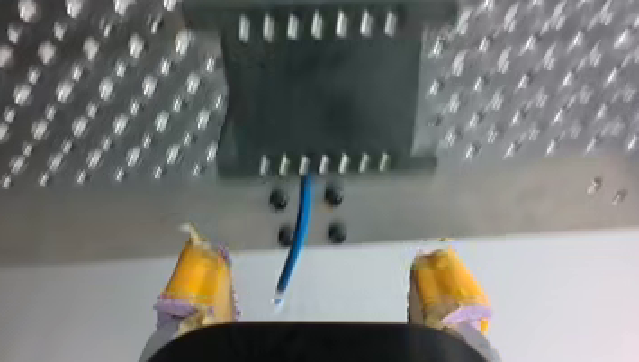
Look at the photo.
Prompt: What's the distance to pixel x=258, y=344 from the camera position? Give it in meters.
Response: 0.080 m.

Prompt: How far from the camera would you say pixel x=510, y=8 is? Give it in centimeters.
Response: 22.6 cm.

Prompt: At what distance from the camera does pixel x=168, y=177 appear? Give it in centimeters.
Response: 28.2 cm.

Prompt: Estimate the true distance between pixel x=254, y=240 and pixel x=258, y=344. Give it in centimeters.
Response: 23.7 cm.

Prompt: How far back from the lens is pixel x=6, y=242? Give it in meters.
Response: 0.312 m.

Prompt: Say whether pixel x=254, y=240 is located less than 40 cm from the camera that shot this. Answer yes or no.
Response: Yes.

